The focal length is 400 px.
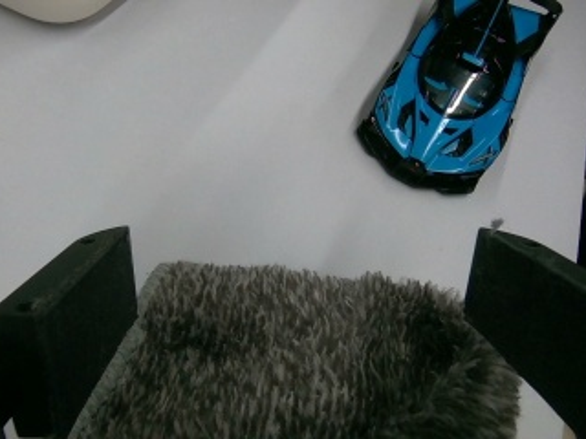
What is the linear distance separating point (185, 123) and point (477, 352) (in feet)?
0.56

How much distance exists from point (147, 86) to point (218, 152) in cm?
5.7

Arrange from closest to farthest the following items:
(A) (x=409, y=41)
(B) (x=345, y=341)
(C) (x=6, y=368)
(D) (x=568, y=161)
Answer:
(C) (x=6, y=368) < (B) (x=345, y=341) < (D) (x=568, y=161) < (A) (x=409, y=41)

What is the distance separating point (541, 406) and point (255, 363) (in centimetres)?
13.4

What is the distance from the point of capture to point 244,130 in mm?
209

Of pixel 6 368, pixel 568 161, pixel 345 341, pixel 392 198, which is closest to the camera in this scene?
pixel 6 368

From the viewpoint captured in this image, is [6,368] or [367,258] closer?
[6,368]

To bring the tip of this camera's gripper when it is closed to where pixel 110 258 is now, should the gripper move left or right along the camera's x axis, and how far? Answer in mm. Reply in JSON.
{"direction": "left", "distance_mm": 39}

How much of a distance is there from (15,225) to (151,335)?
0.328 feet

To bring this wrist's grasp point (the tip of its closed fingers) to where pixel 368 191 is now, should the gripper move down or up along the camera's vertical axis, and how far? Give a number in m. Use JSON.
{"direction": "up", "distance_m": 0.022}

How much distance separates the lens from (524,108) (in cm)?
25.0

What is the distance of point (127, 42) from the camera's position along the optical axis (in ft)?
0.73

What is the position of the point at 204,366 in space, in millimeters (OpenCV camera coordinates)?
(-27, 44, 117)

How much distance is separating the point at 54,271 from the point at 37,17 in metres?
0.21

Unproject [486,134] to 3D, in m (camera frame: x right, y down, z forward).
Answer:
(0.096, -0.043, 0.205)

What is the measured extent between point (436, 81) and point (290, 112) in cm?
7.8

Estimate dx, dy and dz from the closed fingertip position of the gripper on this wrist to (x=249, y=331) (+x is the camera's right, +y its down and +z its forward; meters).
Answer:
(-0.015, 0.027, 0.009)

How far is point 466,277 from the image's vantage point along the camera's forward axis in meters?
0.19

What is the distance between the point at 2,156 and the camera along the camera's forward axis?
0.590ft

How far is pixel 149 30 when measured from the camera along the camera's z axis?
0.751 ft

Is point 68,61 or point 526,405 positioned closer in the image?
point 526,405

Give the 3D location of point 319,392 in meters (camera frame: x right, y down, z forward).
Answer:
(0.007, 0.044, 0.101)

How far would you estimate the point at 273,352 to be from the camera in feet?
0.38

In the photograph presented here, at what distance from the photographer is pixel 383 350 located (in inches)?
4.61

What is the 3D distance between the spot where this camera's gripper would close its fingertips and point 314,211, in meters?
0.08

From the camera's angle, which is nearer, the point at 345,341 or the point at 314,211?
the point at 345,341

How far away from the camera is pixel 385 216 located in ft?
0.66
